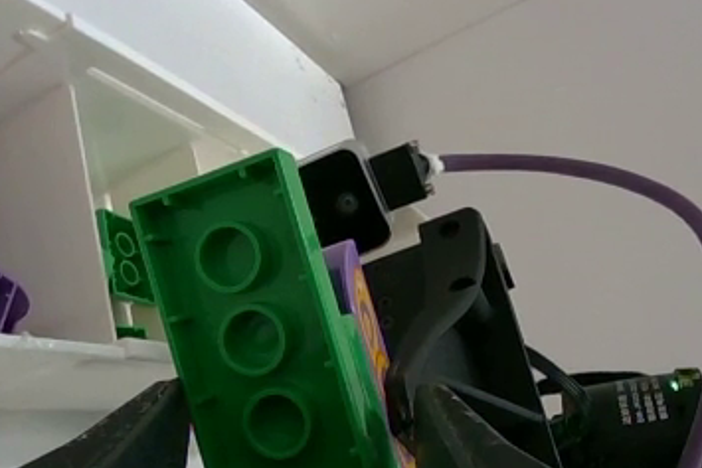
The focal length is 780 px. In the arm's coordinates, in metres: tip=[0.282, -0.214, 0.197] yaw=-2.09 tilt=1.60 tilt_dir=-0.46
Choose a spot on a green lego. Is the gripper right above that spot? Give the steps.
Green lego: at (269, 354)
Going straight down, the gripper lands at: (311, 399)
Offset right in the image: about -0.013 m
Offset up in the image: about 0.002 m
Image right, in the arm's axes = (cos(yaw), sin(yaw)) = (cos(-2.09), sin(-2.09)) = (-0.496, -0.868)
Image up, in the arm's axes = (-sin(yaw), cos(yaw)) = (0.868, -0.496)
Move = offset right * image right + offset up * image up = -0.013 * (-0.496, -0.868) + 0.002 * (0.868, -0.496) = (0.008, 0.010) m
New position = tip + move = (0.282, -0.214) + (0.008, 0.010) = (0.290, -0.204) m
Distance to move = sqrt(0.008^2 + 0.010^2) = 0.013 m
Lined up (within 0.02 m)? 0.013 < 0.02, so yes
